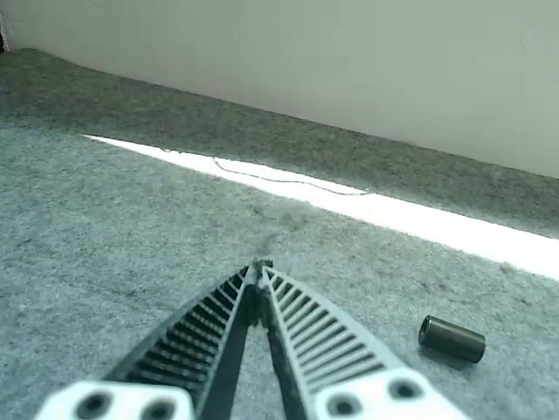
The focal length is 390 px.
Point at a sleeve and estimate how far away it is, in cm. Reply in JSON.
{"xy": [452, 338], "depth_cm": 23.8}
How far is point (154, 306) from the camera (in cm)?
24.5
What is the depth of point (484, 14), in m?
0.37
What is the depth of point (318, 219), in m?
0.33
